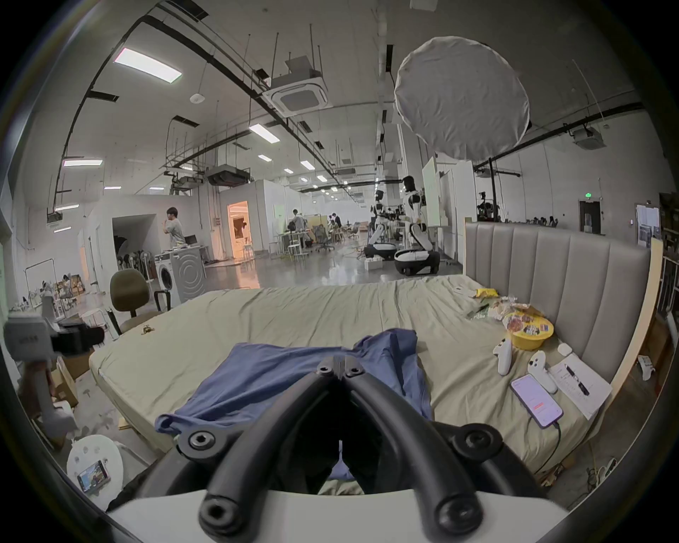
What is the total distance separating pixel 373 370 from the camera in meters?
0.47

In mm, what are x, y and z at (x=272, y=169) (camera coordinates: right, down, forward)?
(-2854, -4332, 7464)

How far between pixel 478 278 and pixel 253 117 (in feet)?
22.98

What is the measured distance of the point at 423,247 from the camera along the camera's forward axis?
302.7 cm

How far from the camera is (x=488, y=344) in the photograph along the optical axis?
1.579 ft

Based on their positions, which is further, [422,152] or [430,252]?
[422,152]

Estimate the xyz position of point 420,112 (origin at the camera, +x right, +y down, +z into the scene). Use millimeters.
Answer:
(510, -1002, 934)

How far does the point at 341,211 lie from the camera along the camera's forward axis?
7.49m

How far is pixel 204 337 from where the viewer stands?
690 millimetres

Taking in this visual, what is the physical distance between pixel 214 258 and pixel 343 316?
25.794 feet

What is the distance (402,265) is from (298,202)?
6204 millimetres

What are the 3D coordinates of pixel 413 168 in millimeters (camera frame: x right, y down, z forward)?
(2274, -3176, 5358)

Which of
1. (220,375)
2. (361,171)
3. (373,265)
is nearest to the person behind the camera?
(220,375)

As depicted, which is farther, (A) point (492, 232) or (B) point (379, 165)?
(B) point (379, 165)

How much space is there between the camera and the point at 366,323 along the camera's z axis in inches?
29.43

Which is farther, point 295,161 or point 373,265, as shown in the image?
point 295,161

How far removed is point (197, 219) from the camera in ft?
21.70

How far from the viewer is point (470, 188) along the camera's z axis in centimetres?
229.4

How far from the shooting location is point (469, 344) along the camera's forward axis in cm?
51.1

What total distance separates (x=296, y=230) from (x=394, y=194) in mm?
3995

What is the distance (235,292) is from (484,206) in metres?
5.19

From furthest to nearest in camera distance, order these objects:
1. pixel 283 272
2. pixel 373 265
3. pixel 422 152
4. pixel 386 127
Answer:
pixel 386 127
pixel 422 152
pixel 283 272
pixel 373 265

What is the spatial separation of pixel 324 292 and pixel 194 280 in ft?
8.06
